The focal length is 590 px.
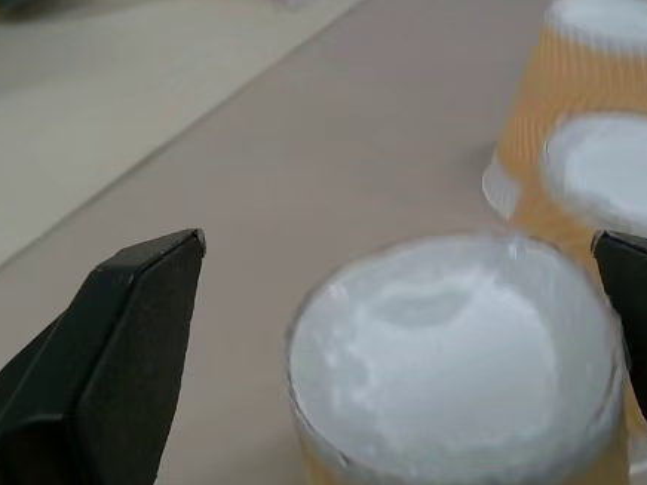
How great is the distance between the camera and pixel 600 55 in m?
0.21

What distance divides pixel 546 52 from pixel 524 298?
0.494 ft

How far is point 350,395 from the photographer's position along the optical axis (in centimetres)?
9.6

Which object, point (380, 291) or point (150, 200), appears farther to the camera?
point (150, 200)

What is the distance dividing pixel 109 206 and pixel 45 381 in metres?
0.21

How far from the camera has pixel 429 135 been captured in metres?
0.30

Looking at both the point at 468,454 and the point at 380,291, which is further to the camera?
the point at 380,291

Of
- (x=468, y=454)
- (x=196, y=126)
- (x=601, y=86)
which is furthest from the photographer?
(x=196, y=126)

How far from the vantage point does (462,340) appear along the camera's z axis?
0.325ft

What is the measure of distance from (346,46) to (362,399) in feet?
1.07

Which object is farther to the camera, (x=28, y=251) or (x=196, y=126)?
(x=196, y=126)

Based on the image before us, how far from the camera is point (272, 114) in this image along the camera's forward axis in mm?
316

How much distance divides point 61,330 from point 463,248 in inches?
2.83

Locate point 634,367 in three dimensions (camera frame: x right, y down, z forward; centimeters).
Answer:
(4.7, 1.9, 8.7)

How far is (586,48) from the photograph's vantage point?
20.6cm

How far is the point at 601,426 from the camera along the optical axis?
85 millimetres

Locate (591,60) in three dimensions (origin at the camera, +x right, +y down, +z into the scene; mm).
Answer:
(99, -68, 208)

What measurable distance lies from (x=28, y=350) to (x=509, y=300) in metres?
0.08

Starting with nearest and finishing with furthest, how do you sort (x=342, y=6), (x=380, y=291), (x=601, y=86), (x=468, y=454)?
(x=468, y=454)
(x=380, y=291)
(x=601, y=86)
(x=342, y=6)

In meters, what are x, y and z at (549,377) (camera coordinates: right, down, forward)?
(0.036, 0.021, 0.091)

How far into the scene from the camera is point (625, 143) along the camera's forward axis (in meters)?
0.15

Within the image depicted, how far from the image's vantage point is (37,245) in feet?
0.79

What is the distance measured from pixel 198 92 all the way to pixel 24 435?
0.30m
